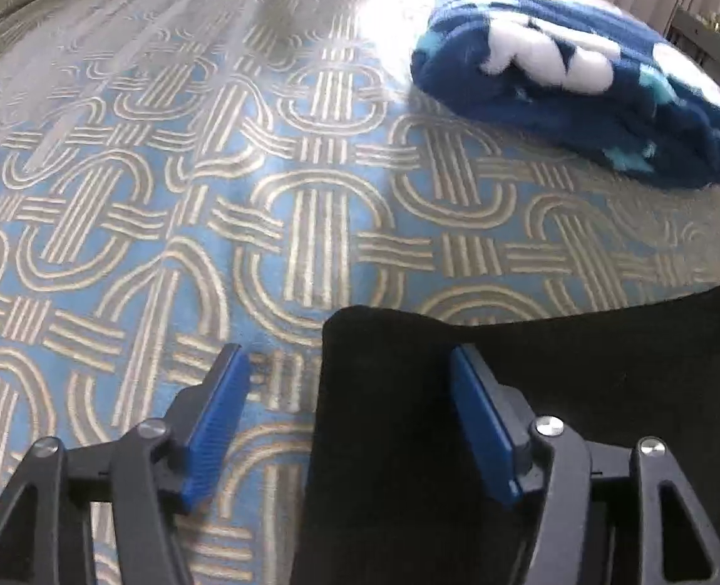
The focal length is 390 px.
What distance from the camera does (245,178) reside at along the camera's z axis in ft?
0.517

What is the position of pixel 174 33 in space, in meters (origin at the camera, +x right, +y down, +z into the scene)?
(-0.154, -0.212, 0.238)

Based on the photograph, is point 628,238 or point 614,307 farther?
point 628,238

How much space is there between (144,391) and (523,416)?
0.111m

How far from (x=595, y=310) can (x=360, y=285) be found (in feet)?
0.327

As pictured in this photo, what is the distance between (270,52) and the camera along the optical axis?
0.225 m

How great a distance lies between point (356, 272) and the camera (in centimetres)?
14.3

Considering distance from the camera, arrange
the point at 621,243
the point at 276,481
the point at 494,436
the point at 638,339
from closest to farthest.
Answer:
the point at 494,436, the point at 276,481, the point at 638,339, the point at 621,243

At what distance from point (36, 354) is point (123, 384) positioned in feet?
0.142

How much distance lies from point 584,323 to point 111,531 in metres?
0.177

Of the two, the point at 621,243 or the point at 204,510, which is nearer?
the point at 204,510

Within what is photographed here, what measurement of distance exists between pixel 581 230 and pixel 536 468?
13.5cm

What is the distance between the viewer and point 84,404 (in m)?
0.102

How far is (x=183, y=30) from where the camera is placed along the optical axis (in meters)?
0.241

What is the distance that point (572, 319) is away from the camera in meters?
0.129

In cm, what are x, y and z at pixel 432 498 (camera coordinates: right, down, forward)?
(2.1, 5.9, 9.8)

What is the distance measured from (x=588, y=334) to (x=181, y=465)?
0.137m

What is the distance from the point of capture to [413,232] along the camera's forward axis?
155 millimetres

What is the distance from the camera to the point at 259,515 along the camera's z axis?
95 millimetres

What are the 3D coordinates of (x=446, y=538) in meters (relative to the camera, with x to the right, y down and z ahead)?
(0.025, 0.071, 0.091)

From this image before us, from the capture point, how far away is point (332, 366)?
0.110 meters

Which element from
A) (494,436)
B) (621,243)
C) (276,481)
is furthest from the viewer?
(621,243)
